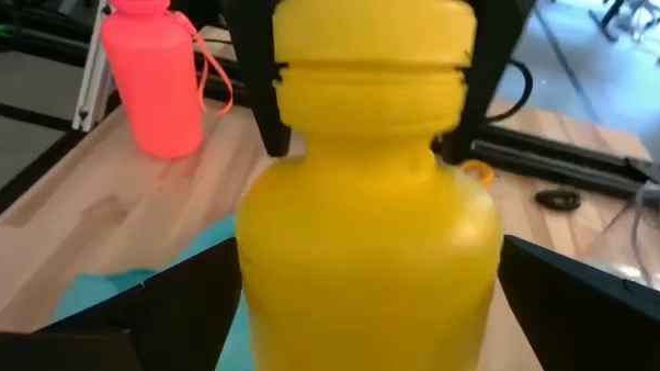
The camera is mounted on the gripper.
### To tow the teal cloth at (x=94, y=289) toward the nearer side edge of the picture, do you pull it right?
No

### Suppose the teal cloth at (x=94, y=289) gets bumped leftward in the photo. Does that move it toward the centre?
No

